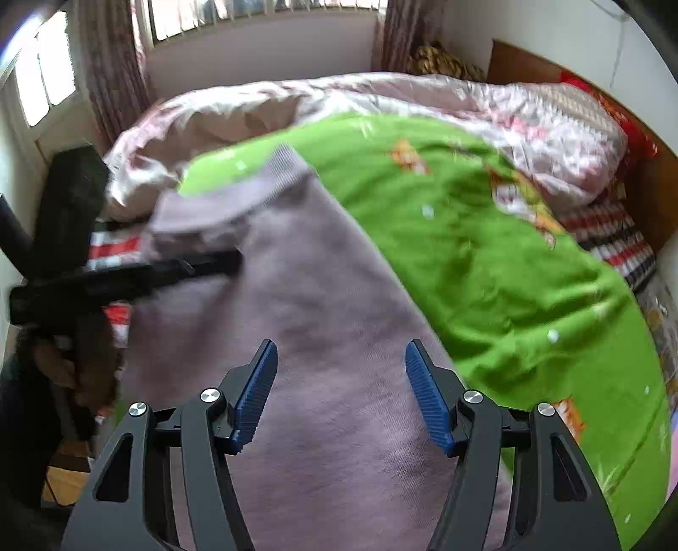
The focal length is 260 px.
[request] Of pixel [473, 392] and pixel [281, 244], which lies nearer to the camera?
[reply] It's pixel [473, 392].
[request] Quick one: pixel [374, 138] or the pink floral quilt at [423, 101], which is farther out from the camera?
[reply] The pink floral quilt at [423, 101] is further away.
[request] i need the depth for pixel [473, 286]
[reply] I'd say 17.2 cm.
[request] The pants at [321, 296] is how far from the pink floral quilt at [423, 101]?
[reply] Roughly 95.5 cm.
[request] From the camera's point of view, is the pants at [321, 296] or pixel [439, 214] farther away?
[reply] Pixel [439, 214] is the more distant one.
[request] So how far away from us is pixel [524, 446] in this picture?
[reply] About 5.5 cm.
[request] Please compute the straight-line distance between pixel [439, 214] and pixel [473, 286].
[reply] They're about 6.5 cm apart.
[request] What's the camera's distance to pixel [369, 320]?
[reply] That's 13.9 cm.
